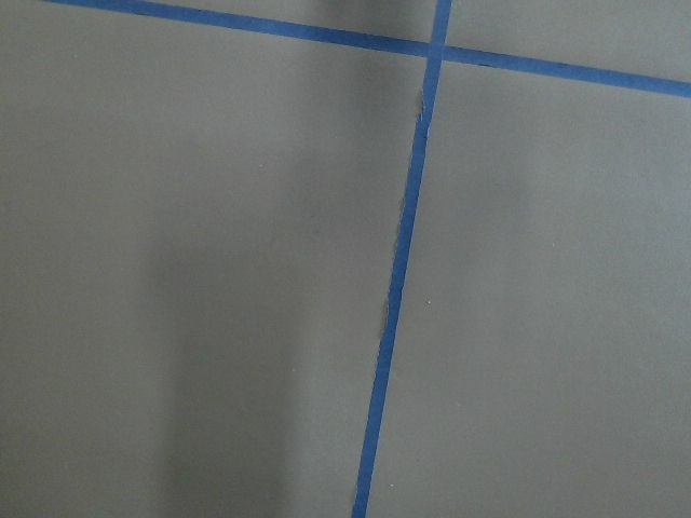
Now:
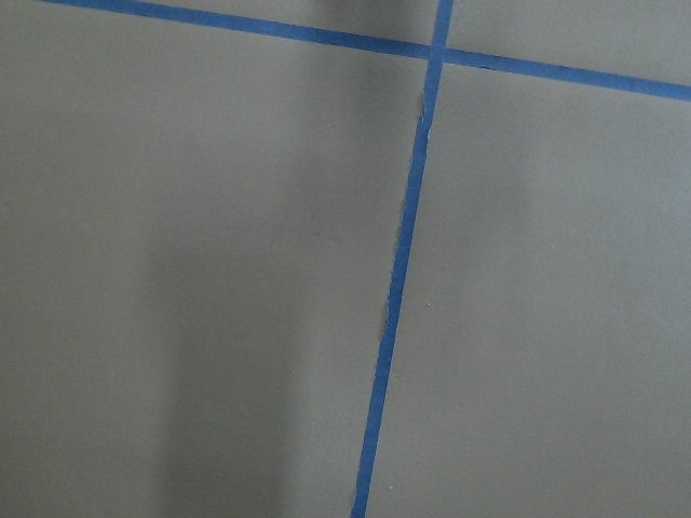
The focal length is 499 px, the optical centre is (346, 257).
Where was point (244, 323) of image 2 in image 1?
[244, 321]
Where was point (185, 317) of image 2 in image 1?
[185, 316]
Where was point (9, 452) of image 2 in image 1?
[10, 451]
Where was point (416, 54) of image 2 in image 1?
[415, 52]
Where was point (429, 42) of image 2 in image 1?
[428, 40]
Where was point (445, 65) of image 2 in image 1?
[444, 62]
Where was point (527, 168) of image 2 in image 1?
[526, 166]
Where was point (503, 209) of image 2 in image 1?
[503, 207]
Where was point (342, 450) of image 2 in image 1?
[343, 448]
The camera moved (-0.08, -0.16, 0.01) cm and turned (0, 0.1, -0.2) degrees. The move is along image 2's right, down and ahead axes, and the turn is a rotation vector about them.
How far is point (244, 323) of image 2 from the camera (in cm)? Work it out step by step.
In image 1: (244, 321)
Lens distortion: small
Corrected for the turn = (244, 321) rotated by (0, -0.1, 0.2) degrees = (243, 321)
Shift in y = 321 − 323 = -2 px, too small to triangulate
Estimated depth ≈ 36.1 cm
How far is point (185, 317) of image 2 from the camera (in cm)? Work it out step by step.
In image 1: (185, 316)
Lens distortion: small
Corrected for the turn = (185, 316) rotated by (0, -0.1, 0.2) degrees = (184, 315)
Shift in y = 315 − 317 = -2 px, too small to triangulate
Estimated depth ≈ 36.2 cm
